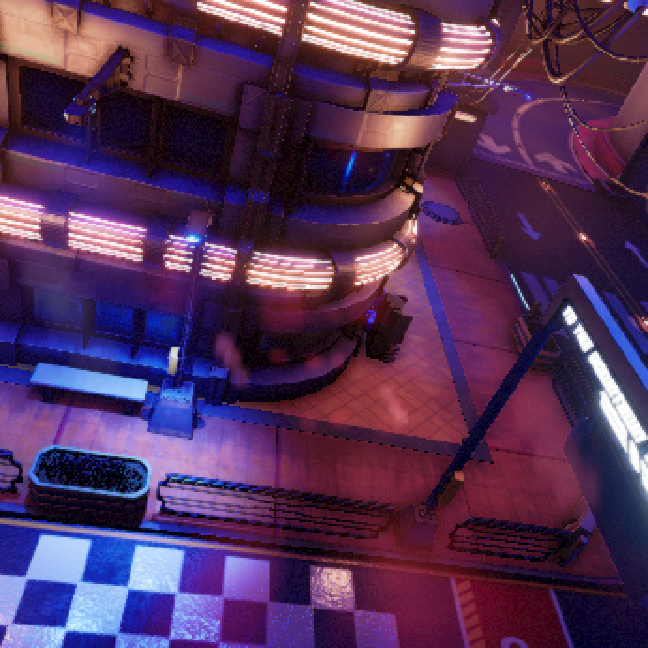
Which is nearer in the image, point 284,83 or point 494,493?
point 284,83

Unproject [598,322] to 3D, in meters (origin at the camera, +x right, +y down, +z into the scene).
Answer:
(3.96, 0.01, 8.72)

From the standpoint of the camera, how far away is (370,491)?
14.4 m

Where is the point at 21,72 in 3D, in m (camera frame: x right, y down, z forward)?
(-5.49, -4.49, 11.48)

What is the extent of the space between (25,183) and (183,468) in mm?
6679

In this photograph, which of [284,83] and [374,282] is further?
[374,282]

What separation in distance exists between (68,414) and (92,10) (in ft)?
27.0

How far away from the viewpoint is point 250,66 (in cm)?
1096

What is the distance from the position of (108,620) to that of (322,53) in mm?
10735

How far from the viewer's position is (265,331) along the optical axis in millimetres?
14389

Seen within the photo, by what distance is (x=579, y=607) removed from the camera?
1355 centimetres

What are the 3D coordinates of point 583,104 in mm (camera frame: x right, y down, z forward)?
(25944, -21562, 62802)

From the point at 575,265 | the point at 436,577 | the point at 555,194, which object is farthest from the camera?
the point at 555,194

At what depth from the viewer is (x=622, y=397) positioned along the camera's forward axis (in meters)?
7.91

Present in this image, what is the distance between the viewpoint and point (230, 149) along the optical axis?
40.5 feet

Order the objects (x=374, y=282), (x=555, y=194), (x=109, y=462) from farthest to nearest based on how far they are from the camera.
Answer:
(x=555, y=194), (x=374, y=282), (x=109, y=462)

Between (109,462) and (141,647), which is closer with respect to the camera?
(141,647)

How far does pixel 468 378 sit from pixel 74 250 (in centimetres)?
1231

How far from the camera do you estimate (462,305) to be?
2308cm

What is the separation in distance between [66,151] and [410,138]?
6775mm

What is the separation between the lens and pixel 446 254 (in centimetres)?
2617

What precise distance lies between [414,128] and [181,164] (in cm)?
476

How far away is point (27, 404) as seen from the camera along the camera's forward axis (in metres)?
13.7
